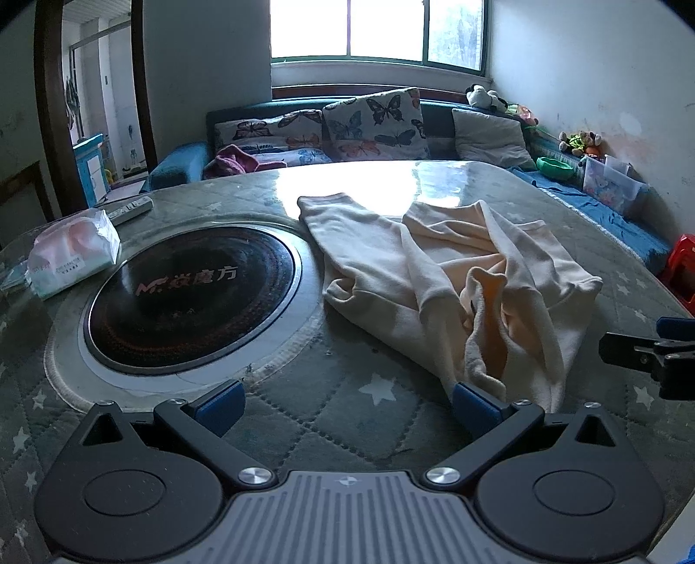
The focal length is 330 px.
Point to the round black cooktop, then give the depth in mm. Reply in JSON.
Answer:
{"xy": [191, 295], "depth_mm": 274}

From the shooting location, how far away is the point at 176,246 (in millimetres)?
345

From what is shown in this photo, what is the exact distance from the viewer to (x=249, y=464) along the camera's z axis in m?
0.066

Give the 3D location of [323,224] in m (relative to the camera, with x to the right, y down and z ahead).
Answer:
(-0.027, -0.088, 0.342)

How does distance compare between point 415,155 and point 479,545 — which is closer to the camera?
point 479,545

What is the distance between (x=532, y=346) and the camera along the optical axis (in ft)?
0.590

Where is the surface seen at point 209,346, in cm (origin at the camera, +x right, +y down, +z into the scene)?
(-10.6, 3.2, 22.6)

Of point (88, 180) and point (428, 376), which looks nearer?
point (428, 376)

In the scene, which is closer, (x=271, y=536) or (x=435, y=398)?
(x=271, y=536)

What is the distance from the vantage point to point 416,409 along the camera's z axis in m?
0.185

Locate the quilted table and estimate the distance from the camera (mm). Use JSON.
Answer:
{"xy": [348, 417], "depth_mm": 182}

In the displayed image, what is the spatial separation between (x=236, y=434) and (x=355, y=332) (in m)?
0.112

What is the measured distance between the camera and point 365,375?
0.206m

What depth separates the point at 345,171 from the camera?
21.38 inches

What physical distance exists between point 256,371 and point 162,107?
2016mm

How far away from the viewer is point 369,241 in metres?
0.324

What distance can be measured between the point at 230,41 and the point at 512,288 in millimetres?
2045

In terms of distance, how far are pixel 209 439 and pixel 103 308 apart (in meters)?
0.283

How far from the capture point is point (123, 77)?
2.335m
